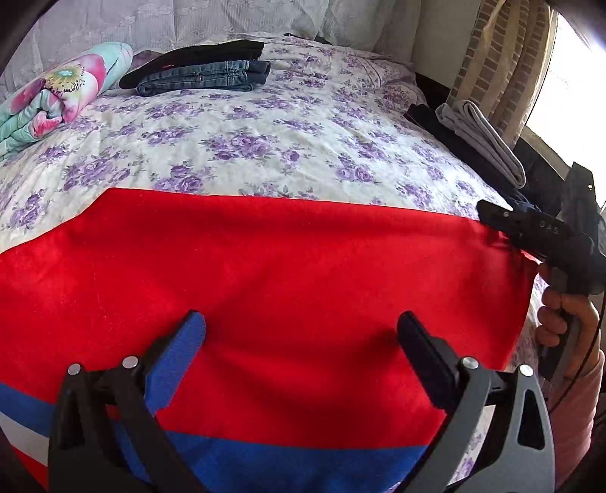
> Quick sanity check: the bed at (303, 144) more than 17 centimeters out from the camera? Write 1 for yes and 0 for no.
1
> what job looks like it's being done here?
spreading out or folding laundry
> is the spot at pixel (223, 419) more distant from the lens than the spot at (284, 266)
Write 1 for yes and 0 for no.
0
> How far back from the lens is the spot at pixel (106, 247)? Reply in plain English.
About 9.7 centimeters from the camera.
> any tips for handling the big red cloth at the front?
grip it by its edges and keep it gently stretched so it doesn't bunch up.
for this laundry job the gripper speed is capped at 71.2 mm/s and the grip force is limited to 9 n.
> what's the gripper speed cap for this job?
the gripper speed is capped at 71.2 mm/s.
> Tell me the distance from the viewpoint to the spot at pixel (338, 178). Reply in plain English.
The spot at pixel (338, 178) sits about 20.5 centimeters away.
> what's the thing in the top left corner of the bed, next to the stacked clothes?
a rolled or folded floral blanket
